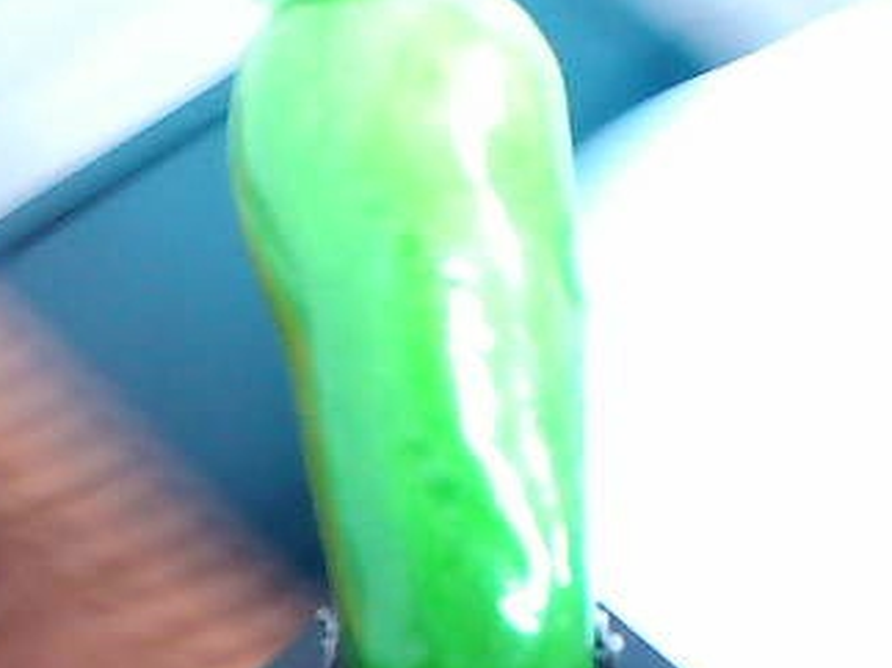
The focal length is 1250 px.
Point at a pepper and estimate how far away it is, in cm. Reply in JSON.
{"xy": [418, 420], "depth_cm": 9.8}
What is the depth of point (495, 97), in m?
0.100
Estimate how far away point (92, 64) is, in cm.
40.3
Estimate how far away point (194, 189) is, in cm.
38.3
